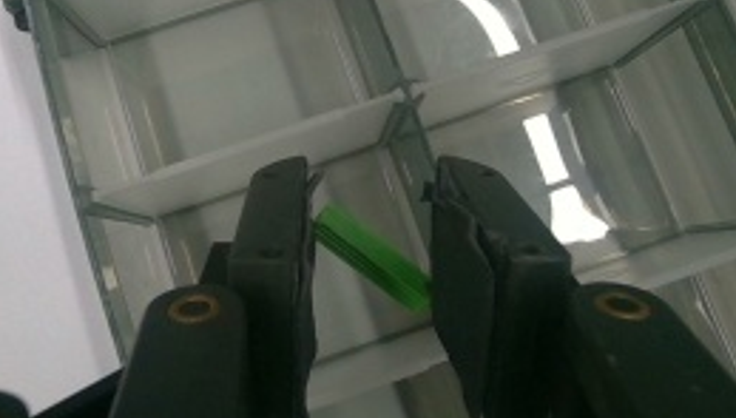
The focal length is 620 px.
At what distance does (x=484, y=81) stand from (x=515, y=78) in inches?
0.39

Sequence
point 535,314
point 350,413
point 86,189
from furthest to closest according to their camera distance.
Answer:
point 350,413 → point 86,189 → point 535,314

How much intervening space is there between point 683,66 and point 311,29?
9.7cm

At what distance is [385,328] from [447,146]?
1.90 inches

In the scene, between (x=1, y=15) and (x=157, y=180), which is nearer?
(x=157, y=180)

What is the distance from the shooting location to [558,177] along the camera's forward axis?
0.160 m

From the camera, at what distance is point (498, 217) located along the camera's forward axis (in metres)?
0.080

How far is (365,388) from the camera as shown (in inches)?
4.69

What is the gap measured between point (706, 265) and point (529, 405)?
6.3 cm

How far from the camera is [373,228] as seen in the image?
15.5 centimetres

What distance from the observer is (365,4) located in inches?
4.97

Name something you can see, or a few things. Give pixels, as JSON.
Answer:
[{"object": "green plastic plug", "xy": [379, 260]}]

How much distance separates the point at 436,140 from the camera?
0.522 feet

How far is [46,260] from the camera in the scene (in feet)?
0.493

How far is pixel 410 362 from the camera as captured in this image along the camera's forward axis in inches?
5.09

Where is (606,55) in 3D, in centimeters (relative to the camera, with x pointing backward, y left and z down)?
(-14.8, -5.6, -3.6)

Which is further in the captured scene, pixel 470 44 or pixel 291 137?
pixel 470 44

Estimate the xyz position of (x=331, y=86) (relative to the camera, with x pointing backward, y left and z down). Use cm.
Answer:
(-15.8, 1.0, -3.2)
